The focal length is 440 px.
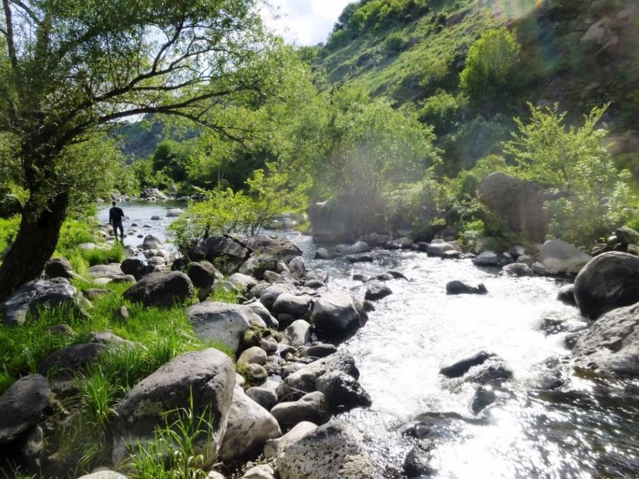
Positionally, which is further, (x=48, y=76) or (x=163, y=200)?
(x=163, y=200)

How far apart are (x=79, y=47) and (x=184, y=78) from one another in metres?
2.33

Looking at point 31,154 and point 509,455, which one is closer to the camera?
point 509,455

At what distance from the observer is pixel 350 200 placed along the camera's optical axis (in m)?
29.6

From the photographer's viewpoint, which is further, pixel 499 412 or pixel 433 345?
pixel 433 345

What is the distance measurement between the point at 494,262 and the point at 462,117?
33.5 m

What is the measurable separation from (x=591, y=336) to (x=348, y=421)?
604 centimetres

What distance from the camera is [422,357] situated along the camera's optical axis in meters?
10.1

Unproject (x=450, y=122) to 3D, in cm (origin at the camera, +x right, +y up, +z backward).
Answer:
(1447, 1288, -4895)

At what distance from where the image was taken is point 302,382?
8107mm

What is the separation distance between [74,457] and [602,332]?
10044 millimetres

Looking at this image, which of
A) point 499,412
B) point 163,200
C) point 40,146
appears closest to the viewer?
point 499,412

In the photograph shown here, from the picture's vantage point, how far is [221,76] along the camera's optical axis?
993 cm

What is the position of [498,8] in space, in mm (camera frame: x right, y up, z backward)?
(29685, 38295, -73623)

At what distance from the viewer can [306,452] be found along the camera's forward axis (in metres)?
5.68

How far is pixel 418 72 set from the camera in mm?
69025

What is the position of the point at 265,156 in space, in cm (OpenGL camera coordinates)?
(-684, 1058, -5673)

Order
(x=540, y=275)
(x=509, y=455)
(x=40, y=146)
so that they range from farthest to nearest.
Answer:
(x=540, y=275)
(x=40, y=146)
(x=509, y=455)

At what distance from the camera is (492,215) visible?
74.1 feet

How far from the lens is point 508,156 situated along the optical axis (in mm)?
35881

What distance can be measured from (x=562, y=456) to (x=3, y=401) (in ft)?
25.4

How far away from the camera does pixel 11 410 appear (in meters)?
5.82

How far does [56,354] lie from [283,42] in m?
7.90
